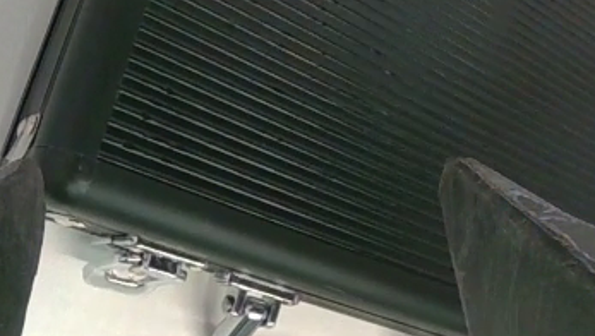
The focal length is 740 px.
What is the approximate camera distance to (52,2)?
0.855 ft

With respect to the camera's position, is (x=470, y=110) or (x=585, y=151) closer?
(x=470, y=110)

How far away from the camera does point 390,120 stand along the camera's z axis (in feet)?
0.892

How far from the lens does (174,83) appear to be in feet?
0.730

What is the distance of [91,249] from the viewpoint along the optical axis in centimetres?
26.3

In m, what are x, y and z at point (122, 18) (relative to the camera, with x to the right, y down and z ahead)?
(-0.053, -0.045, 0.216)

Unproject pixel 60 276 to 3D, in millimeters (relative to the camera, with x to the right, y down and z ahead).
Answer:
(-83, 38, 257)

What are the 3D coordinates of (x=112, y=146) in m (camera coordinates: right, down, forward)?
(-0.054, -0.006, 0.210)

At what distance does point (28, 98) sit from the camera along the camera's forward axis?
0.244 metres

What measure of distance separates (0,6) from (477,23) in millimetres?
186

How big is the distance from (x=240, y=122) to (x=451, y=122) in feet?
0.310

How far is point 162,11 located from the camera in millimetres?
222

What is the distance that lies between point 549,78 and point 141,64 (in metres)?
0.191

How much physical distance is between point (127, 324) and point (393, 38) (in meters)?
0.144

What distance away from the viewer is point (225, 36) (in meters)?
0.235

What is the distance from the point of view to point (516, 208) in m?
0.115

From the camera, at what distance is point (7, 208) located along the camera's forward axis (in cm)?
12.5

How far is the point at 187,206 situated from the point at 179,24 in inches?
2.21

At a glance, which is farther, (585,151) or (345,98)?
(585,151)

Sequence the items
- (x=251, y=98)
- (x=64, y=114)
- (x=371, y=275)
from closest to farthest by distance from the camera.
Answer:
(x=64, y=114) < (x=251, y=98) < (x=371, y=275)

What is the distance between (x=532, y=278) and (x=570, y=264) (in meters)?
0.012

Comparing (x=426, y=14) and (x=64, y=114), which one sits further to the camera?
(x=426, y=14)

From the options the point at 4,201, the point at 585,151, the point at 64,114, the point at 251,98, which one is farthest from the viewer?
the point at 585,151
